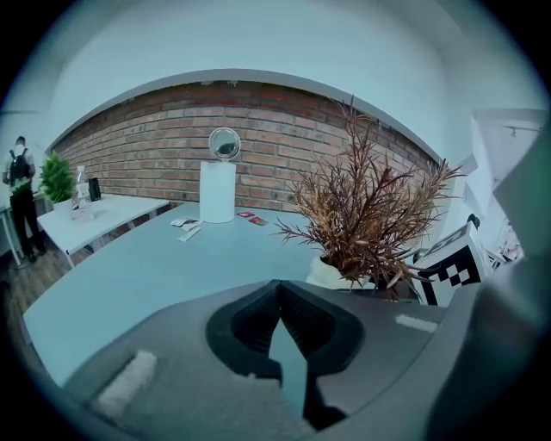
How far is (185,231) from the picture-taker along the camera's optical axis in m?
0.351

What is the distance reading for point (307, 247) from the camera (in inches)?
14.88

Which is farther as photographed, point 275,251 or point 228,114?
point 228,114

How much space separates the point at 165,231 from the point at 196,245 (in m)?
0.142

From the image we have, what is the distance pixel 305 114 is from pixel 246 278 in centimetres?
74.9

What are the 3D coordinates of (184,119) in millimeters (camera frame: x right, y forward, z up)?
(-485, 502, 523)

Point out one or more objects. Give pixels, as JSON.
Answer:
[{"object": "person", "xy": [19, 199]}, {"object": "plant", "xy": [366, 216]}]

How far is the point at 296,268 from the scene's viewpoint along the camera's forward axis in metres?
0.283

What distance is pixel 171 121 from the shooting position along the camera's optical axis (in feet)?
1.620

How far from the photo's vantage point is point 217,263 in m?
0.254

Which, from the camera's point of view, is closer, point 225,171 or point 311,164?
point 225,171

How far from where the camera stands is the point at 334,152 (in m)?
0.628

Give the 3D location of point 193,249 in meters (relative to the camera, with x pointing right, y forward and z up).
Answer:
(-0.203, 0.282, -0.077)

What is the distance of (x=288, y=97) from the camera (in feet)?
1.702

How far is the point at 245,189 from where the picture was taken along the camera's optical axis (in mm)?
655

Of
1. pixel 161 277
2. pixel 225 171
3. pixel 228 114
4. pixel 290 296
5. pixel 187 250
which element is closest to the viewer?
pixel 290 296

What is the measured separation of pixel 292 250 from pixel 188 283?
26.0cm

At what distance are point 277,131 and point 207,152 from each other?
36.8 centimetres
